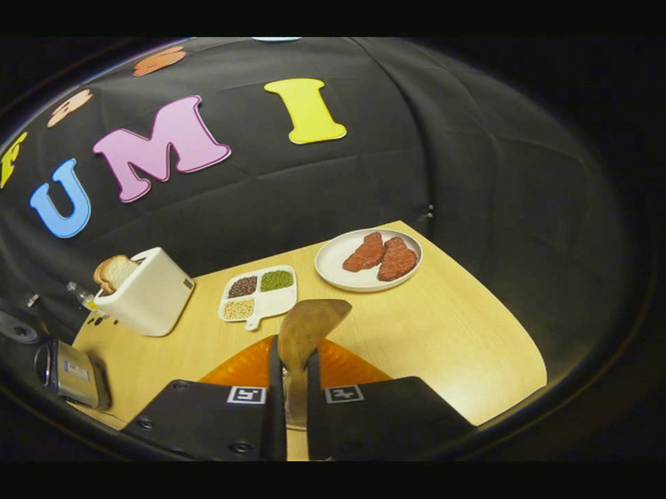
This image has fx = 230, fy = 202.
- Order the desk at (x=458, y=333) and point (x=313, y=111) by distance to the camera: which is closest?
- the desk at (x=458, y=333)
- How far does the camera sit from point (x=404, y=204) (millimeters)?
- 721 mm
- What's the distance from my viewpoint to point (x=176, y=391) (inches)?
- 2.0 in
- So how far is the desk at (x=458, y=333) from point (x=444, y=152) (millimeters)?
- 635 mm
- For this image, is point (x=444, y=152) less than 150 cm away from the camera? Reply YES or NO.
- YES
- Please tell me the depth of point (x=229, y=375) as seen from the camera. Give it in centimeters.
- 7.8 cm
